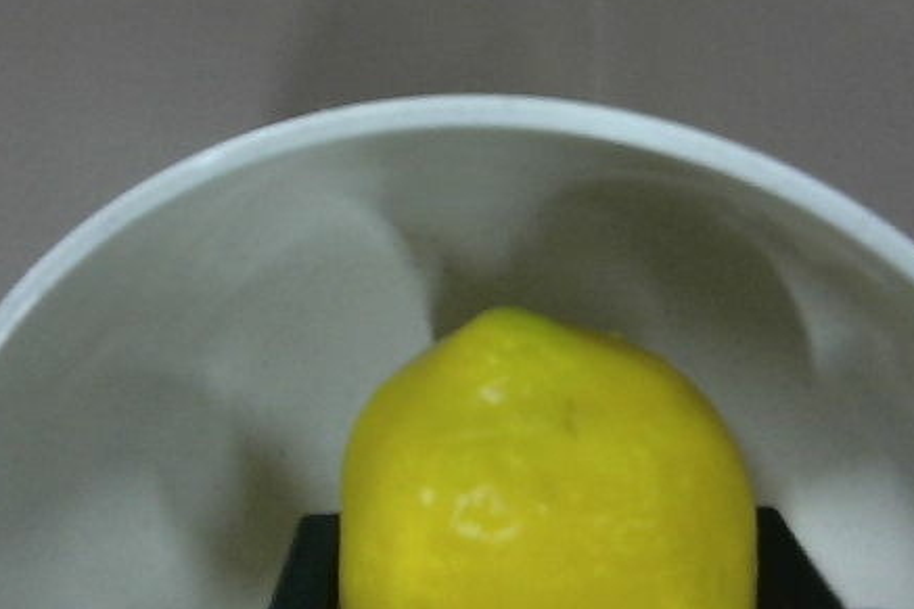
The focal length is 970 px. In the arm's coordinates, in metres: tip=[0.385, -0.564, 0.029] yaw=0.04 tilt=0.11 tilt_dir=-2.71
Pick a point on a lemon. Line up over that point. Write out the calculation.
Lemon: pixel (551, 534)
Where the gripper would land: (535, 559)
Offset right in the picture ≈ 0.004 m
Offset up in the picture ≈ 0.021 m
Picture right, in the arm's axes = (cos(yaw), sin(yaw)) = (cos(0.04), sin(0.04)) = (0.999, 0.040)
Picture up, in the arm's axes = (-sin(yaw), cos(yaw)) = (-0.040, 0.999)
Move = offset right · picture right + offset up · picture up = 0.004 · (0.999, 0.040) + 0.021 · (-0.040, 0.999) = (0.003, 0.021) m
Goal = tip + move = (0.385, -0.564) + (0.003, 0.021) = (0.388, -0.543) m
Distance to move = √(0.003² + 0.021²) = 0.021 m
Already lined up (within 0.02 m)? 0.021 ≥ 0.02, so no
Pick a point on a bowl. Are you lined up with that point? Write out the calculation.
Bowl: pixel (147, 413)
Where the gripper would land: (535, 559)
Offset right in the picture ≈ -0.062 m
Offset up in the picture ≈ 0.026 m
Picture right, in the arm's axes = (cos(yaw), sin(yaw)) = (cos(0.04), sin(0.04)) = (0.999, 0.040)
Picture up, in the arm's axes = (-sin(yaw), cos(yaw)) = (-0.040, 0.999)
Move = offset right · picture right + offset up · picture up = -0.062 · (0.999, 0.040) + 0.026 · (-0.040, 0.999) = (-0.063, 0.023) m
Goal = tip + move = (0.385, -0.564) + (-0.063, 0.023) = (0.322, -0.541) m
Distance to move = √((-0.063)² + 0.023²) = 0.067 m
Lined up (within 0.02 m)? 0.067 ≥ 0.02, so no
